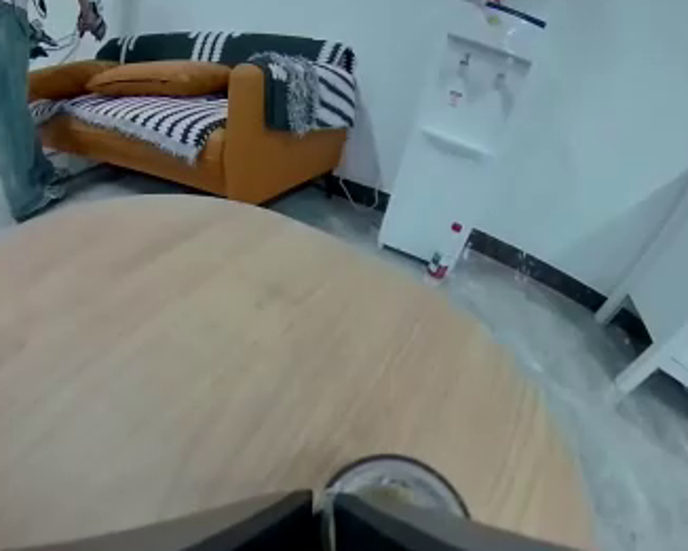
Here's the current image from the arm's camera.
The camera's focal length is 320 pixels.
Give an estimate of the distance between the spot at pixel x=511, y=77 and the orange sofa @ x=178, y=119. 37.7 inches
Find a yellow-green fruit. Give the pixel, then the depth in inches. I can't answer that: there isn't a yellow-green fruit in the photo.
